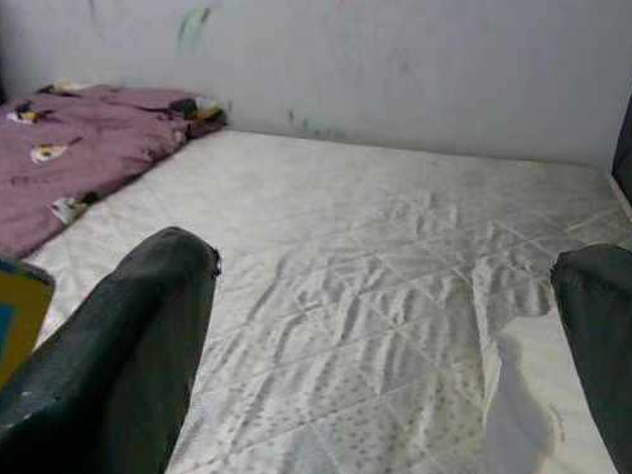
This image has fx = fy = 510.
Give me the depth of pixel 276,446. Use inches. roughly 23.0 in
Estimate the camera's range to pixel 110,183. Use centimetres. roughly 115.8 cm
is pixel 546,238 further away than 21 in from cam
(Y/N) Y
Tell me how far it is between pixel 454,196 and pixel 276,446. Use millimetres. roughly 718 mm
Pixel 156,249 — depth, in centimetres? roughly 8.6 cm
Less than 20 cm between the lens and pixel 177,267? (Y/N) Y
